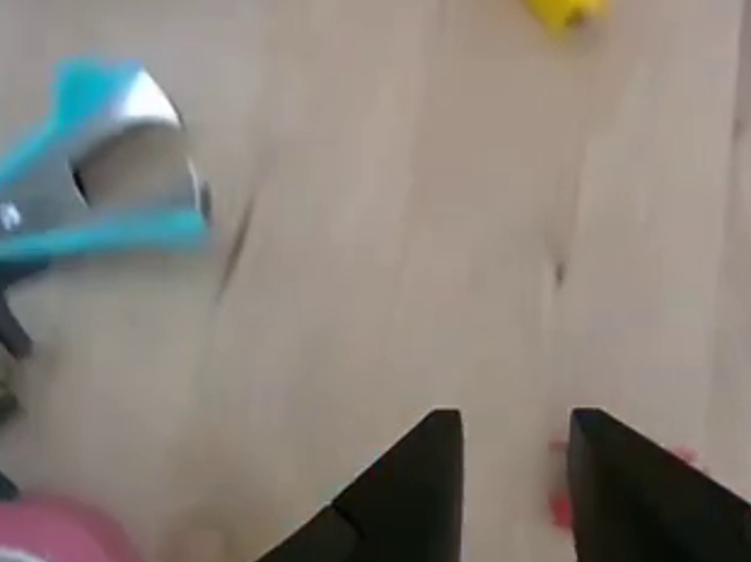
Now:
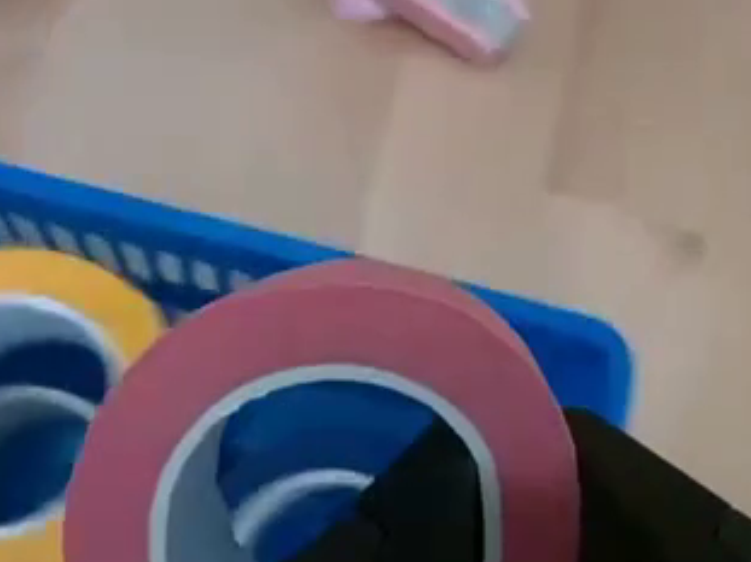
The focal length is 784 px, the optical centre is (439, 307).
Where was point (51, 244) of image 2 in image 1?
out of view
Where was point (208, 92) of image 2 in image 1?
out of view
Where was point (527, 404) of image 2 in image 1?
moved
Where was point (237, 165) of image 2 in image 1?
out of view
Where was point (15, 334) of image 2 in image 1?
out of view
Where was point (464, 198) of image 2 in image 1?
out of view
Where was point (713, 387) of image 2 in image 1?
out of view
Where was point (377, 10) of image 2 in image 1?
out of view
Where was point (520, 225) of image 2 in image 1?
out of view
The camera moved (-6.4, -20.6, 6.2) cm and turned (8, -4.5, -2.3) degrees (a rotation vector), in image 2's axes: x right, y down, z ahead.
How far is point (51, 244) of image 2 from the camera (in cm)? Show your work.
Match in image 1: out of view, so can't triangulate
Depth ≈ 15.0 cm
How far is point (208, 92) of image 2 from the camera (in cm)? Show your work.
Match in image 1: out of view, so can't triangulate
Depth ≈ 21.1 cm
